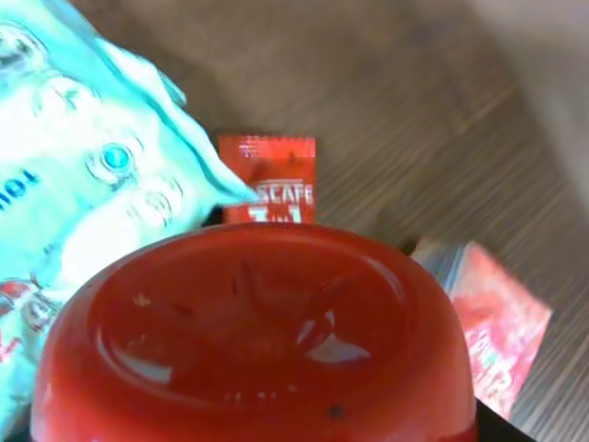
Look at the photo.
[request] In this photo, which edge of the red-patterned packet at (500, 318) faces toward the teal tissue pack at (9, 197): right or left?
[reply] left
[request] If the teal tissue pack at (9, 197) were pushed sideways until it fit snugly against the red sachet at (273, 178), which way would it travel in the photo, left or right?
[reply] right
[request] Suppose a hand presses on the camera-view right side of the red-patterned packet at (500, 318) and shoves it sideways; will the red-patterned packet at (500, 318) go toward the gripper or away from the gripper?
[reply] toward the gripper
